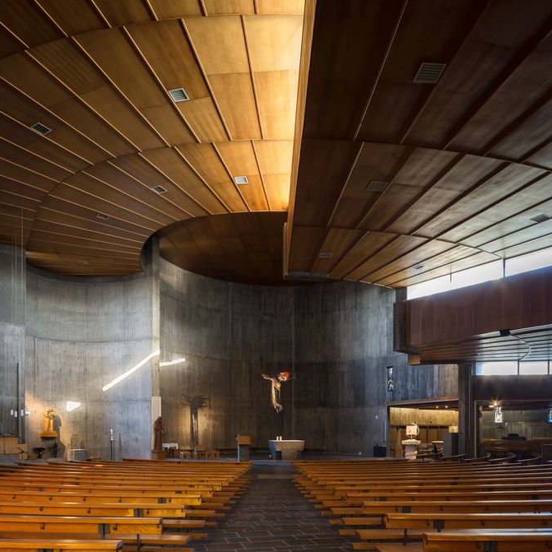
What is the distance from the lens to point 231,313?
27212 mm

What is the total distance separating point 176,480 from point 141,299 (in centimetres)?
1355

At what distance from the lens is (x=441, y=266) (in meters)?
15.8

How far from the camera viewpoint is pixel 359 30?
18.6ft

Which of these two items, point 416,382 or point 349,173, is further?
point 416,382

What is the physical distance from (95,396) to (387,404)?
11417 millimetres

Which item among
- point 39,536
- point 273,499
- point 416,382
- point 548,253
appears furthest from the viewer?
point 416,382

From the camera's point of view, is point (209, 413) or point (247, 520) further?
point (209, 413)

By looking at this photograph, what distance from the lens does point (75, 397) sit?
2132cm

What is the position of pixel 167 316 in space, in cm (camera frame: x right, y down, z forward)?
(-429, 159, 2342)

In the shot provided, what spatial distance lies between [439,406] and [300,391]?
645cm

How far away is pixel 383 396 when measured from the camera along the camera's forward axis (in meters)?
24.5

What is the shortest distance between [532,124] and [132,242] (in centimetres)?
1312

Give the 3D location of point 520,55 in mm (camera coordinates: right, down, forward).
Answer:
(2513, -2268, 6144)

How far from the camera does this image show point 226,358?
1049 inches

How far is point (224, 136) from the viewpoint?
11206mm

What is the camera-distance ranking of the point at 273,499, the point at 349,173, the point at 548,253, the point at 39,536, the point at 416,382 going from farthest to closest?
the point at 416,382, the point at 548,253, the point at 273,499, the point at 349,173, the point at 39,536

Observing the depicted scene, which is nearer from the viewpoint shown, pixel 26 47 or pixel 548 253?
pixel 26 47

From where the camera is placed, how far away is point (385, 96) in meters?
6.94

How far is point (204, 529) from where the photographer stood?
25.1 ft

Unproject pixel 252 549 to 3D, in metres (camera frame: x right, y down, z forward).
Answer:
(-0.25, 2.98, 6.47)

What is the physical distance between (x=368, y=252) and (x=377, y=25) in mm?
8977

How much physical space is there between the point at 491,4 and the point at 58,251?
16.1 meters
